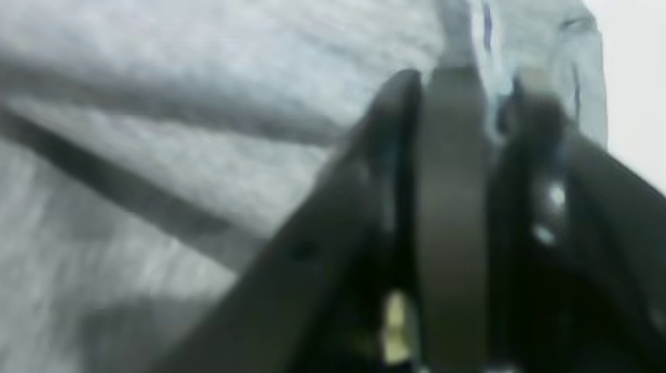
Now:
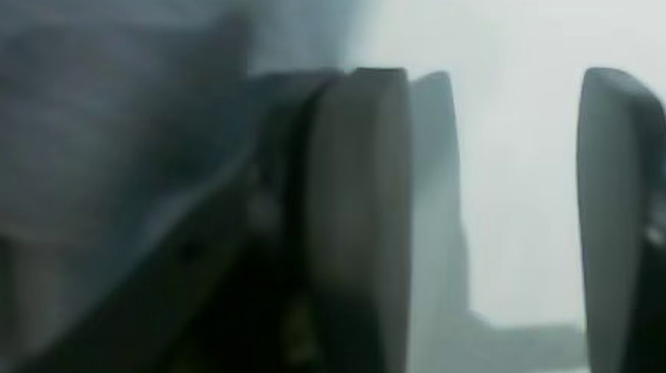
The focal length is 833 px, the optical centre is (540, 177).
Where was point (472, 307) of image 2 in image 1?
out of view
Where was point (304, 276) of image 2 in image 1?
on the gripper
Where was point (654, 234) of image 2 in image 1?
on the gripper
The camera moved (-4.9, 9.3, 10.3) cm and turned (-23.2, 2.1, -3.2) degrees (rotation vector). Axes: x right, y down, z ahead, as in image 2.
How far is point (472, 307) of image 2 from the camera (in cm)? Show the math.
Match in image 1: out of view, so can't triangulate
Estimated depth ≈ 17.9 cm
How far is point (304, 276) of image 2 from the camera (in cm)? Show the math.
Match in image 1: it moves with the camera, so can't triangulate
Estimated depth ≈ 8.8 cm
